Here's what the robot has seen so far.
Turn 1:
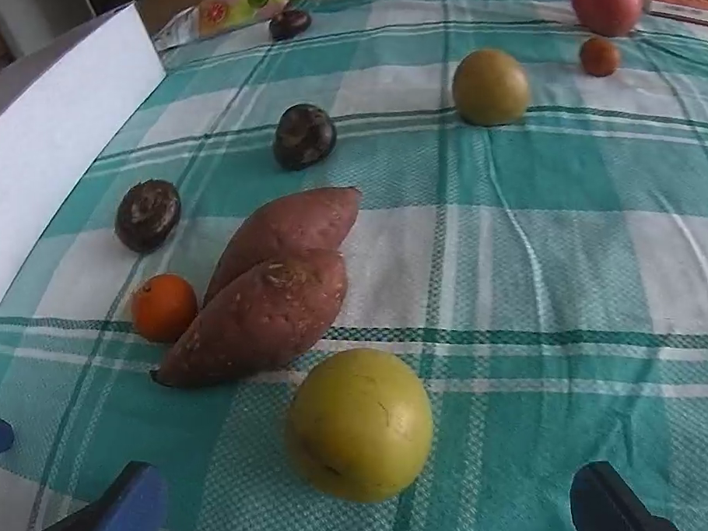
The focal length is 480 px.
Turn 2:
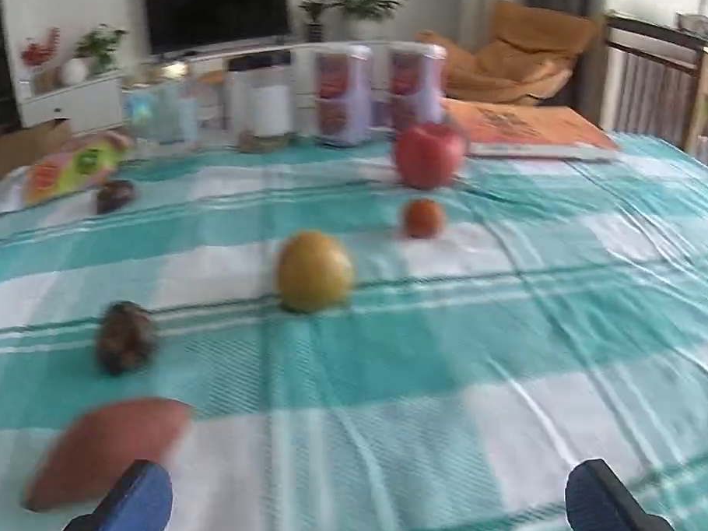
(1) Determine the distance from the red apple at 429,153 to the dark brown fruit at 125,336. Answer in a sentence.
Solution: The dark brown fruit at 125,336 lies at a distance from the red apple at 429,153 of about 11.7 inches.
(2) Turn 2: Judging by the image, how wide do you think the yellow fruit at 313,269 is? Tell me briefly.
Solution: For the yellow fruit at 313,269, the width is 1.8 inches.
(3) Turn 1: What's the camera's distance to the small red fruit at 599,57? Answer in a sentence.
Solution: From the lens, the small red fruit at 599,57 is about 11.2 inches away.
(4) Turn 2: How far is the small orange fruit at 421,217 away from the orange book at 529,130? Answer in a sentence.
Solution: The 3D distance between the small orange fruit at 421,217 and the orange book at 529,130 comes to 11.0 inches.
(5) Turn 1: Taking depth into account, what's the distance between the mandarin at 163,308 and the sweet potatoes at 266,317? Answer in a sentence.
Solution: The segment joining the mandarin at 163,308 and the sweet potatoes at 266,317 has a length of 2.7 inches.
